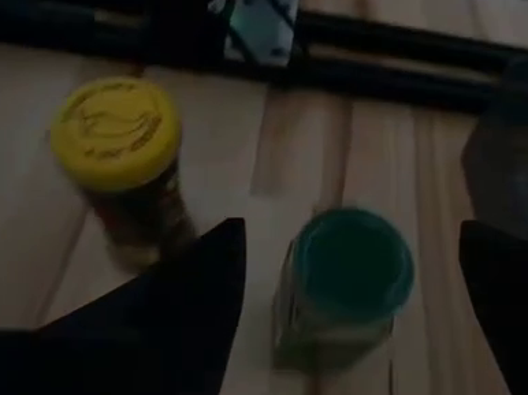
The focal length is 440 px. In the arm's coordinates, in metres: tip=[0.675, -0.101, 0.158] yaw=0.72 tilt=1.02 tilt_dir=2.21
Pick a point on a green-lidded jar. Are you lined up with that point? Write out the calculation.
Green-lidded jar: pixel (348, 269)
Going straight down, the gripper lands at: (325, 307)
Error right in the image ≈ 0.008 m
Error up in the image ≈ 0.013 m
Image right, in the arm's axes = (cos(yaw), sin(yaw)) = (cos(0.72), sin(0.72)) = (0.752, 0.659)
Image up, in the arm's axes = (-sin(yaw), cos(yaw)) = (-0.659, 0.752)
Move = error right × image right + error up × image up = 0.008 × (0.752, 0.659) + 0.013 × (-0.659, 0.752) = (-0.003, 0.015) m
New position = tip + move = (0.675, -0.101) + (-0.003, 0.015) = (0.672, -0.086) m
Length of the move = √((-0.003)² + 0.015²) = 0.015 m
Lined up (within 0.02 m)? 0.015 < 0.02, so yes
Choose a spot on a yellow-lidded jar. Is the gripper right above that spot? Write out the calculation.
Yellow-lidded jar: pixel (123, 148)
Going straight down, the gripper lands at: (325, 307)
Error right in the image ≈ -0.078 m
Error up in the image ≈ 0.054 m
Image right, in the arm's axes = (cos(yaw), sin(yaw)) = (cos(0.72), sin(0.72)) = (0.752, 0.659)
Image up, in the arm's axes = (-sin(yaw), cos(yaw)) = (-0.659, 0.752)
Move = error right × image right + error up × image up = -0.078 × (0.752, 0.659) + 0.054 × (-0.659, 0.752) = (-0.094, -0.011) m
New position = tip + move = (0.675, -0.101) + (-0.094, -0.011) = (0.581, -0.112) m
Length of the move = √((-0.094)² + (-0.011)²) = 0.095 m
Lined up (within 0.02 m)? 0.095 ≥ 0.02, so no
